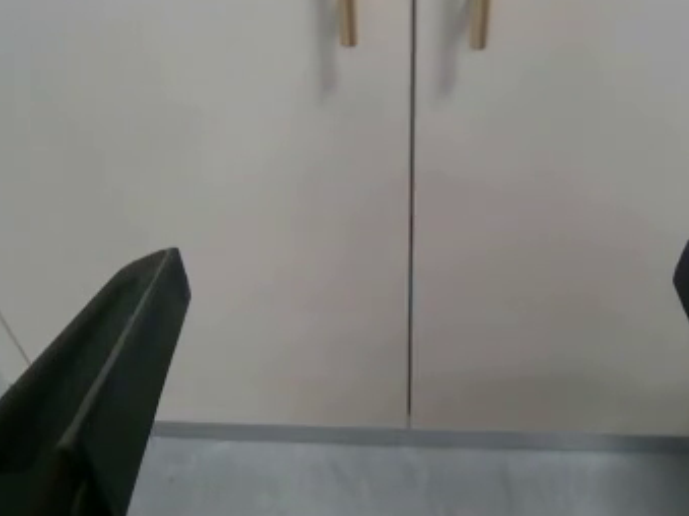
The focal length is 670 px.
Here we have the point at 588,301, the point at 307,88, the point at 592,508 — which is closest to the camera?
the point at 307,88

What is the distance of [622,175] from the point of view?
0.455 meters

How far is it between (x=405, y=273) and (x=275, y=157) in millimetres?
138

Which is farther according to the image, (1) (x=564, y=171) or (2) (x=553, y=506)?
(2) (x=553, y=506)

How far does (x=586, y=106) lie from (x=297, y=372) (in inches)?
13.36

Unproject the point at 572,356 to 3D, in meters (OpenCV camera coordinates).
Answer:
(0.202, 0.087, 0.575)

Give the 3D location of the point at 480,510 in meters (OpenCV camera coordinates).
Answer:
(0.148, 0.275, 0.700)

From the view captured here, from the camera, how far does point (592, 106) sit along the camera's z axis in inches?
16.69

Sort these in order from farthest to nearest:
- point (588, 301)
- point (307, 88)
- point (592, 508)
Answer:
point (592, 508) > point (588, 301) > point (307, 88)

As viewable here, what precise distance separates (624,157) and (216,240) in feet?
0.991

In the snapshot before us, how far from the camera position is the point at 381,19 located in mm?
400

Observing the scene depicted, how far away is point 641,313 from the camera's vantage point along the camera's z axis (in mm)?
539

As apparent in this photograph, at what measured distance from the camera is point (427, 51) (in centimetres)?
40.9

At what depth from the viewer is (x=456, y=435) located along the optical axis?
0.748 m

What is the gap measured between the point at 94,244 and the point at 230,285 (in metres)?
0.108

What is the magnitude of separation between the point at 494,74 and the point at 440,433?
0.463 m

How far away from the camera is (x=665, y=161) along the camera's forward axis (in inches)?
17.54

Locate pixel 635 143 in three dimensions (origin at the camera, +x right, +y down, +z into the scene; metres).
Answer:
(0.195, -0.077, 0.438)

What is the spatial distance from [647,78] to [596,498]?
1.590ft

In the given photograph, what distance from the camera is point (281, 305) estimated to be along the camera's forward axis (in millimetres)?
557

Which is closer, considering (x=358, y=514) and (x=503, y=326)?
(x=503, y=326)

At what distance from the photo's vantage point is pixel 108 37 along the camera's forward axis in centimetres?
42.2

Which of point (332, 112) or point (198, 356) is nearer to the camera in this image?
point (332, 112)
